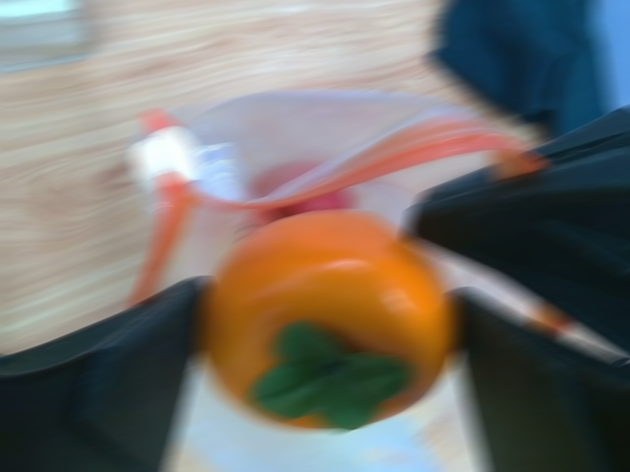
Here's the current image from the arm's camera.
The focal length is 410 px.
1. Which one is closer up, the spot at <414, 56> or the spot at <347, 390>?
Closer: the spot at <347, 390>
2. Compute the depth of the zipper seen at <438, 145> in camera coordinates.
About 9.6 cm from the camera.
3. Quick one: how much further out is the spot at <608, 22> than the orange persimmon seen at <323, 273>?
Approximately 40.5 cm.
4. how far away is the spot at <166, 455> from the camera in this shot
Looks like 11.8 cm.
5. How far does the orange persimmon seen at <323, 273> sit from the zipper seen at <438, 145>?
Roughly 4.4 cm.
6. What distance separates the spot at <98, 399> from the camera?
It's about 8.3 cm away.
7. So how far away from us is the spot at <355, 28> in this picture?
42.2 cm, roughly.
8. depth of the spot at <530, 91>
About 41.5 cm from the camera.
